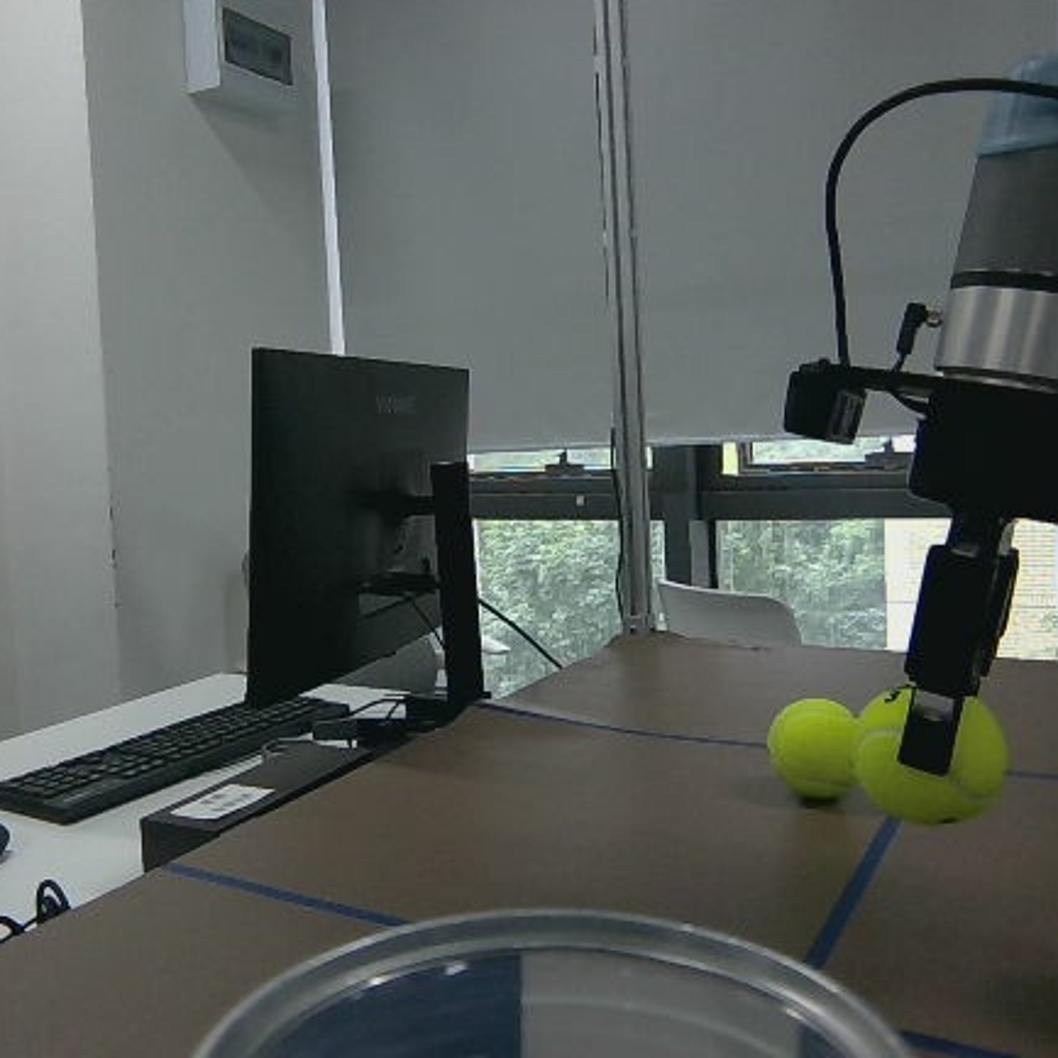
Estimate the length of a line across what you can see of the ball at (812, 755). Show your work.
True span ≈ 6.6 cm
Edge pixels: (812, 700), (812, 797)
Apparent span = 797 − 700 = 97 px
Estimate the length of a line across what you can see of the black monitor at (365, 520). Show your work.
True span ≈ 31.1 cm
Edge pixels: (365, 360), (365, 663)
Apparent span = 663 − 360 = 303 px
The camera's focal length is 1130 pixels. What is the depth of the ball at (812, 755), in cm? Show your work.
Distance = focal length × true span ÷ apparent span = 1130 × 6.6 ÷ 97 = 76.9 cm
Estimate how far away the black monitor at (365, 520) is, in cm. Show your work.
Distance = focal length × true span ÷ apparent span = 1130 × 31.1 ÷ 303 = 116.0 cm
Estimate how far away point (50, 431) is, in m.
2.331
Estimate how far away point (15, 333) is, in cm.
235.1
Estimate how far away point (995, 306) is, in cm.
49.5
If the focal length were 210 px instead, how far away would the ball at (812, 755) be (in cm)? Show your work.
Distance = focal length × true span ÷ apparent span = 210 × 6.6 ÷ 97 = 14.3 cm
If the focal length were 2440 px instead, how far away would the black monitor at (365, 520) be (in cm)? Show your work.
Distance = focal length × true span ÷ apparent span = 2440 × 31.1 ÷ 303 = 250.4 cm
